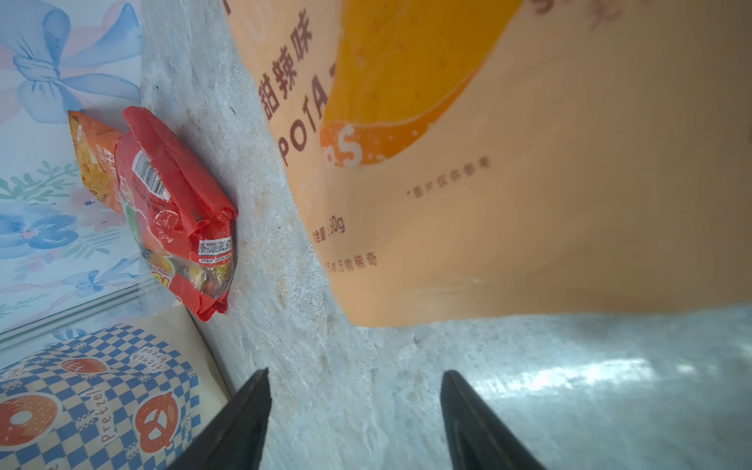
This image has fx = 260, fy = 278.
Measure how far the red fruit-candy packet at pixel column 178, row 209 is from the gripper's fingertips. [cm] Number only.
20.1

